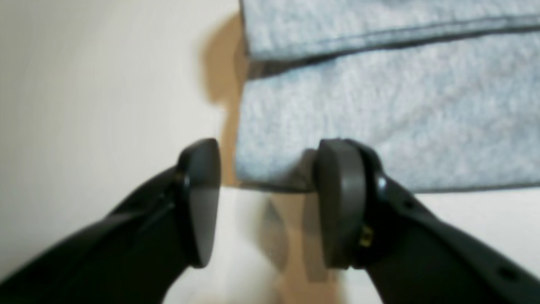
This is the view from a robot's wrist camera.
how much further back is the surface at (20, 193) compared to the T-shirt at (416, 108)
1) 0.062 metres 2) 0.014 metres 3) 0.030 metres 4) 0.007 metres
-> 1) 0.062 metres
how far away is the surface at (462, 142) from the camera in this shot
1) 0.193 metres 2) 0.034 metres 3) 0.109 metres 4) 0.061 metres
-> 3) 0.109 metres
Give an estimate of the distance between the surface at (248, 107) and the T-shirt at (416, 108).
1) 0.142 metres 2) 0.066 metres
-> 2) 0.066 metres
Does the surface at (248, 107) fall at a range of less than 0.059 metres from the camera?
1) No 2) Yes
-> 1) No
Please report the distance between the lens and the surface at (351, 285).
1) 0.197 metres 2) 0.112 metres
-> 2) 0.112 metres
